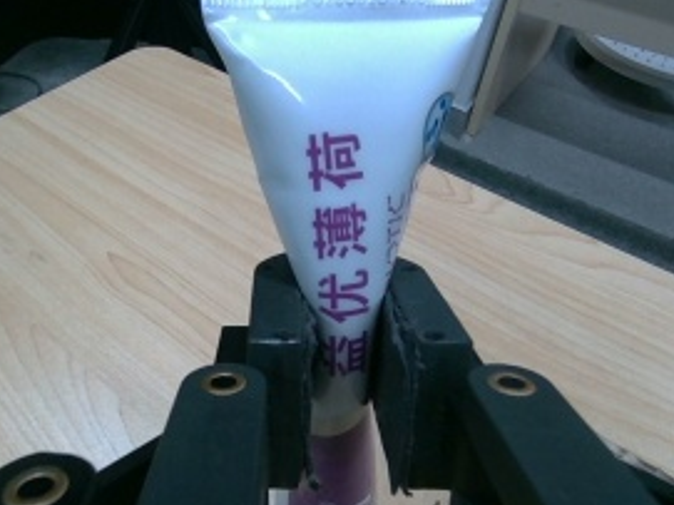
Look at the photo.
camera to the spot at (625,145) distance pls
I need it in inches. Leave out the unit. 57.4
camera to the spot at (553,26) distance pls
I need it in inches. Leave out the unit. 63.0
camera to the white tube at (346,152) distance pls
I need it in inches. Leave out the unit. 3.1
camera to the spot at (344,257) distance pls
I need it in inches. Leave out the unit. 3.3
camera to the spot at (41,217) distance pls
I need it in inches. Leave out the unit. 11.8
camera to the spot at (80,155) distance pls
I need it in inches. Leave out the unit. 13.4
